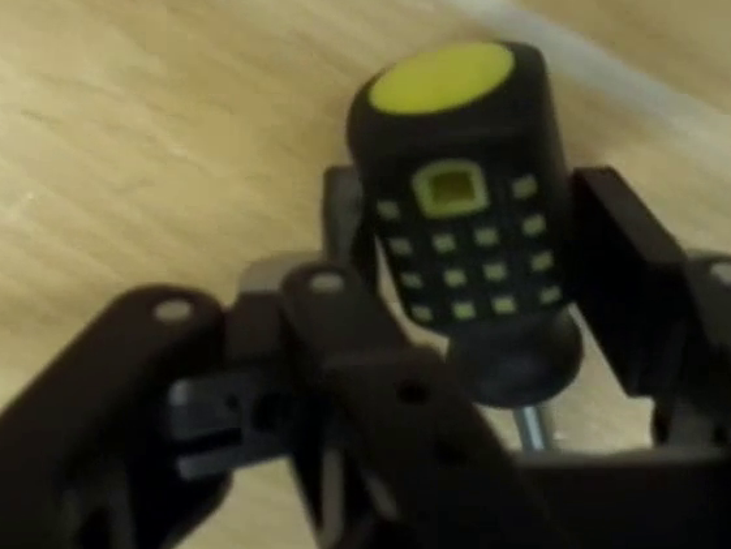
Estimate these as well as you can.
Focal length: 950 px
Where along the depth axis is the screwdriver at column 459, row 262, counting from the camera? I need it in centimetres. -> Approximately 15.2cm
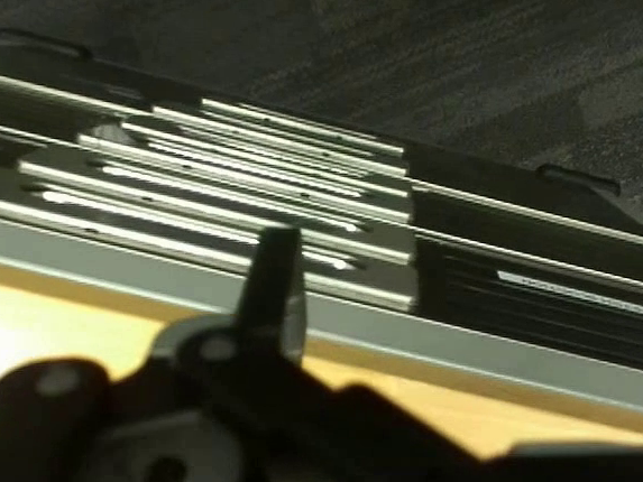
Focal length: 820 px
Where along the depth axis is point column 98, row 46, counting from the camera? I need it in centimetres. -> Approximately 110.5cm
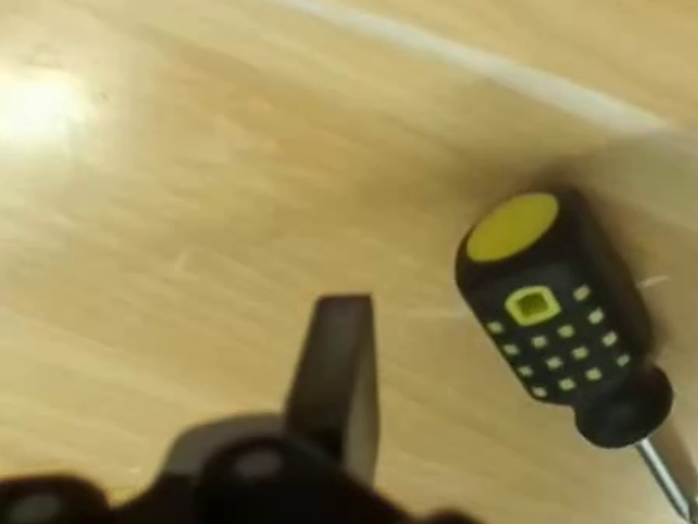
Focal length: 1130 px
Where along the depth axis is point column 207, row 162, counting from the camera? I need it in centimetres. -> Approximately 26.1cm
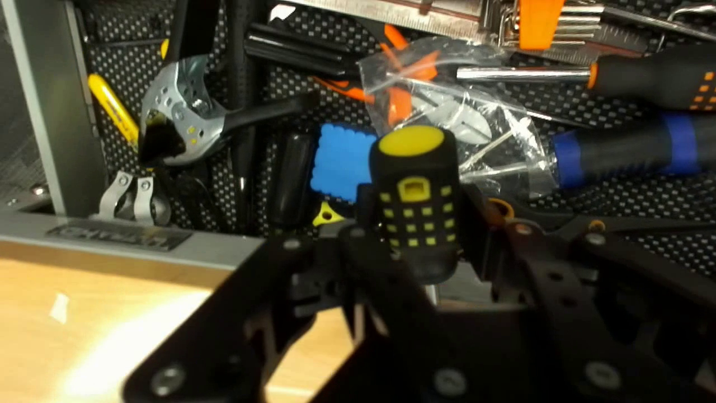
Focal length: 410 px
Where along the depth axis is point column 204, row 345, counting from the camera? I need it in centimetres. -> Approximately 8.5cm
